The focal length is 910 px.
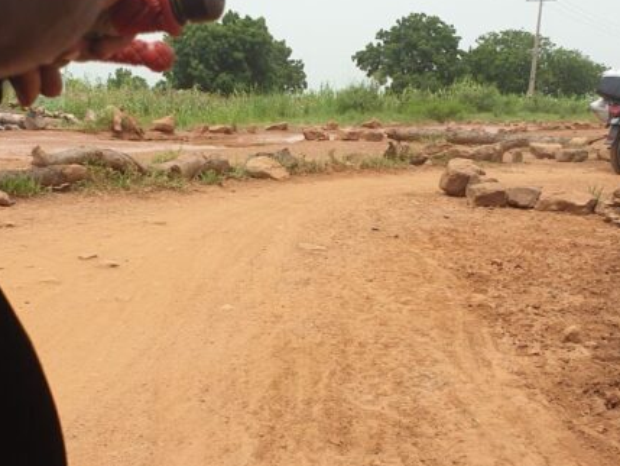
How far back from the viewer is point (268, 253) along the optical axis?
5524 millimetres

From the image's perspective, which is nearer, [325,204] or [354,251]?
[354,251]

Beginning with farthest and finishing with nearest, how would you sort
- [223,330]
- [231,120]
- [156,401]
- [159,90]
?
[159,90]
[231,120]
[223,330]
[156,401]

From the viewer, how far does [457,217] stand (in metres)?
6.97

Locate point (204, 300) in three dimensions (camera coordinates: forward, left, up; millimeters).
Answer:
(4589, 532, -340)

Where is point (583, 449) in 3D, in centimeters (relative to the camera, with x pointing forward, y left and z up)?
(310, -94, -75)

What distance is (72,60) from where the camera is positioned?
1.28 m

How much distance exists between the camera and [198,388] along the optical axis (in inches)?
139

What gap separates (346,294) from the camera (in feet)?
15.5

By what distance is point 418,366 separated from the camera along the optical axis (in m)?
3.78

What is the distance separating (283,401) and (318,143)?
1081 centimetres

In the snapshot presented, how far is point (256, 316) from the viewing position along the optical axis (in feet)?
14.2

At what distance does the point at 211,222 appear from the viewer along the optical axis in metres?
6.45

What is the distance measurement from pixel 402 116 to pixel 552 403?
64.4ft

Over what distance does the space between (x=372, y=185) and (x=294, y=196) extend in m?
1.30

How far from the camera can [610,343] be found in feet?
13.5

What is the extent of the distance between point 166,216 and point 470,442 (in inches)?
159

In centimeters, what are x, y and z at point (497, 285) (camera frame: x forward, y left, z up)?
(504, -104, -29)

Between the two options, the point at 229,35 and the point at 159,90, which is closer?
the point at 159,90

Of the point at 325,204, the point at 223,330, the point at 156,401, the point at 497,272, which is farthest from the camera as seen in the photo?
the point at 325,204

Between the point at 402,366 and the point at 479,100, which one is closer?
the point at 402,366

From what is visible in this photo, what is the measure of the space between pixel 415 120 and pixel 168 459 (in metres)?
19.9

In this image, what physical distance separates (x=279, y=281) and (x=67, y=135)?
10.7 m
